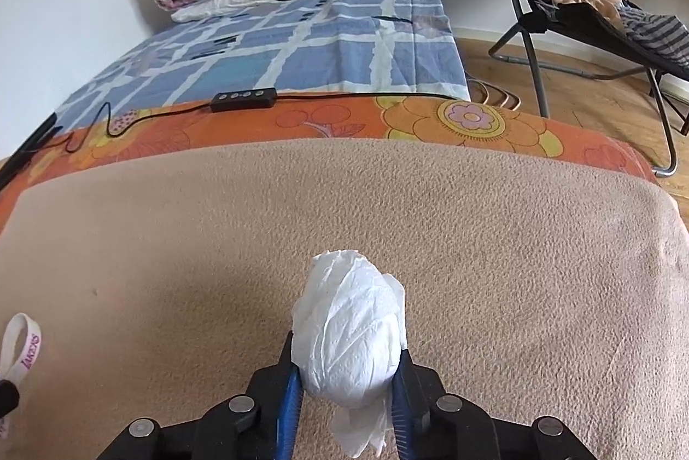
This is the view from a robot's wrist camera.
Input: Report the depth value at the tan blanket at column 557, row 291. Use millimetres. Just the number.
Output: 142
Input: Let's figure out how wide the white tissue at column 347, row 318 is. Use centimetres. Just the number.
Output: 3.3
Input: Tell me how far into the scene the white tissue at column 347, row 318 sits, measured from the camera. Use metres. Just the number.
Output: 0.099
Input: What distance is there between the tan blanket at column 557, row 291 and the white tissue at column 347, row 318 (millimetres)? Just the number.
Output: 113
